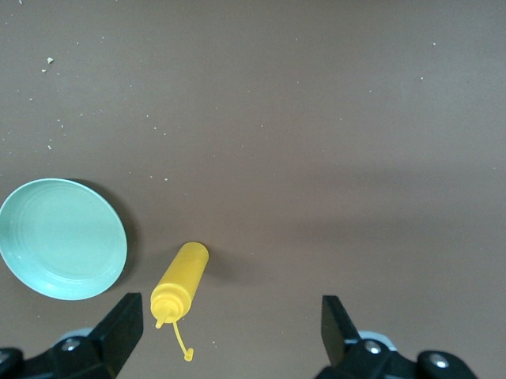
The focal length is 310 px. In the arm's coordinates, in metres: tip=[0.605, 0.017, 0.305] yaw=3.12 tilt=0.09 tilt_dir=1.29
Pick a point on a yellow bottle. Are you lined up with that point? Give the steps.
Yellow bottle: at (172, 294)
Where the gripper would land: (250, 190)
Offset right in the image ≈ -0.087 m
Offset up in the image ≈ -0.095 m
Image right, in the arm's axes = (cos(yaw), sin(yaw)) = (cos(3.12), sin(3.12)) = (-1.000, 0.022)
Image up, in the arm's axes = (-sin(yaw), cos(yaw)) = (-0.022, -1.000)
Move = offset right × image right + offset up × image up = -0.087 × (-1.000, 0.022) + (-0.095) × (-0.022, -1.000) = (0.089, 0.093) m
Goal = tip + move = (0.605, 0.017) + (0.089, 0.093) = (0.694, 0.110) m
Distance to move = √(0.089² + 0.093²) = 0.129 m
Lined up (within 0.02 m)? 0.129 ≥ 0.02, so no
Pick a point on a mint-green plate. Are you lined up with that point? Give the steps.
Mint-green plate: at (64, 238)
Where the gripper would land: (250, 190)
Offset right in the image ≈ -0.296 m
Offset up in the image ≈ -0.076 m
Image right, in the arm's axes = (cos(yaw), sin(yaw)) = (cos(3.12), sin(3.12)) = (-1.000, 0.022)
Image up, in the arm's axes = (-sin(yaw), cos(yaw)) = (-0.022, -1.000)
Move = offset right × image right + offset up × image up = -0.296 × (-1.000, 0.022) + (-0.076) × (-0.022, -1.000) = (0.298, 0.069) m
Goal = tip + move = (0.605, 0.017) + (0.298, 0.069) = (0.903, 0.086) m
Distance to move = √(0.298² + 0.069²) = 0.306 m
Lined up (within 0.02 m)? 0.306 ≥ 0.02, so no
